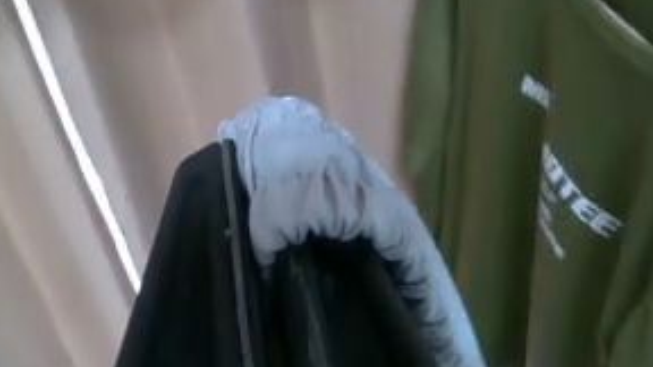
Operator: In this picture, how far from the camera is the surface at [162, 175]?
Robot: That's 0.684 metres.
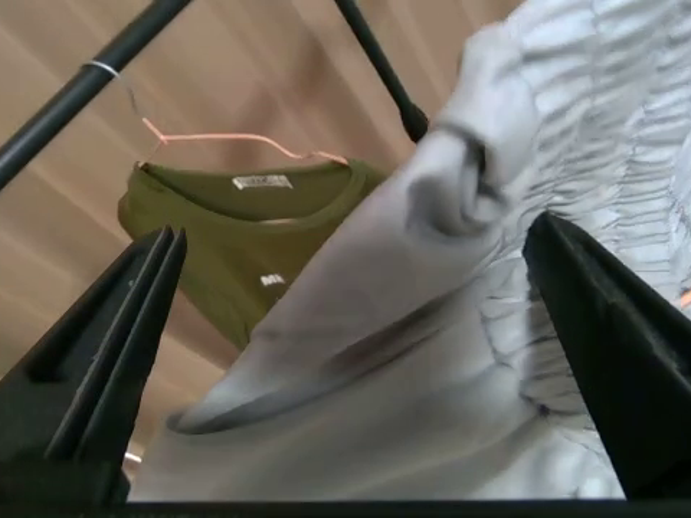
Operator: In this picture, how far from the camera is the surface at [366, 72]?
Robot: That's 0.771 metres.
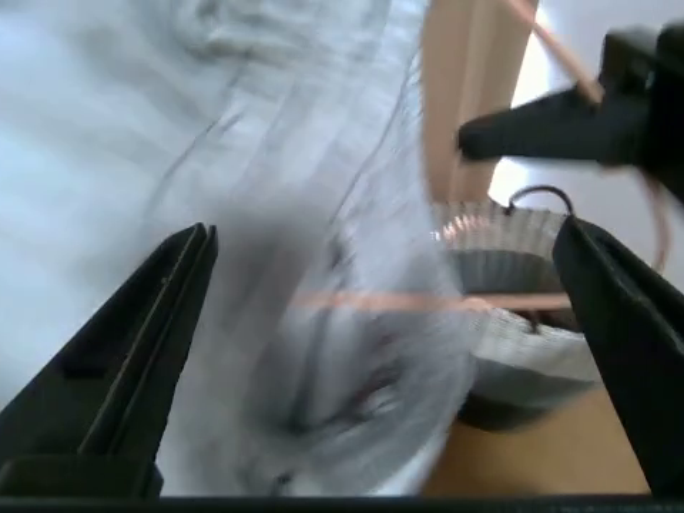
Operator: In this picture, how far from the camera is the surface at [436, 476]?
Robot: That's 1.034 metres.
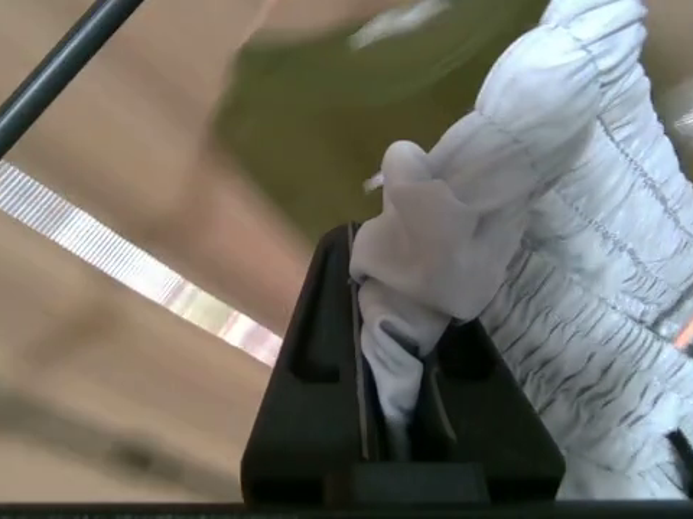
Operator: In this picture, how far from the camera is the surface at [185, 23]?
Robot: That's 0.520 metres.
